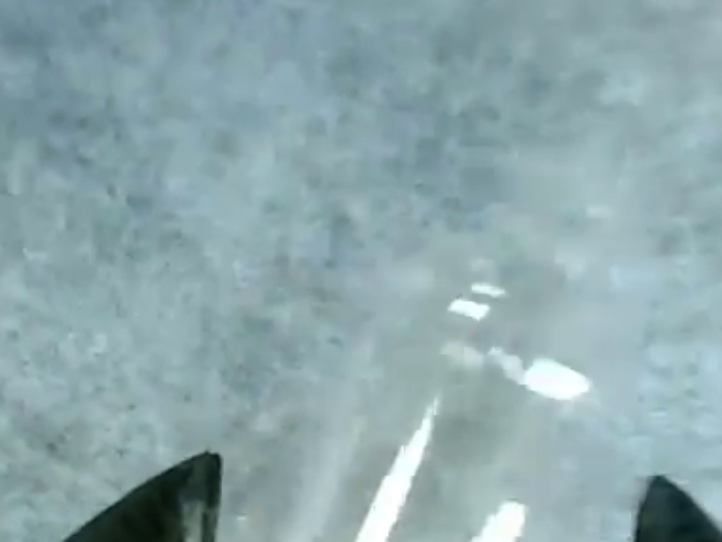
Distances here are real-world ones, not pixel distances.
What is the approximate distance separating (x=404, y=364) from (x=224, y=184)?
4.4 centimetres

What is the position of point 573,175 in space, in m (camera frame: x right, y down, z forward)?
(0.033, -0.015, 0.135)

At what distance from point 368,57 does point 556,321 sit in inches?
2.10

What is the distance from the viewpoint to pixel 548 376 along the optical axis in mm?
149

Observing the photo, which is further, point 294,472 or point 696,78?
point 294,472

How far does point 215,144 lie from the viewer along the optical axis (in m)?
0.134

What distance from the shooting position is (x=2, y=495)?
0.163 m

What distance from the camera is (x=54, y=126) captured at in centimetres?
13.3

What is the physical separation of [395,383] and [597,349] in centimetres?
3.5

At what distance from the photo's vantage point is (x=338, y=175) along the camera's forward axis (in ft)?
0.445

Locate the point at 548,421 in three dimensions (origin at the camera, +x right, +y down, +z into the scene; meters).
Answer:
(0.033, 0.027, 0.153)

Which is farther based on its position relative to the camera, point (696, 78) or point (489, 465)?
point (489, 465)

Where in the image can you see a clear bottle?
(434, 476)

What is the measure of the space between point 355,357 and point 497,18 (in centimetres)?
5.9

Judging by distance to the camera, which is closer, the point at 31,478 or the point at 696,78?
the point at 696,78

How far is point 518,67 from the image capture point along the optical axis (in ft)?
0.424

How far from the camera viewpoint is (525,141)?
0.133 metres

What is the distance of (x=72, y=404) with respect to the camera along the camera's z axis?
0.153 meters
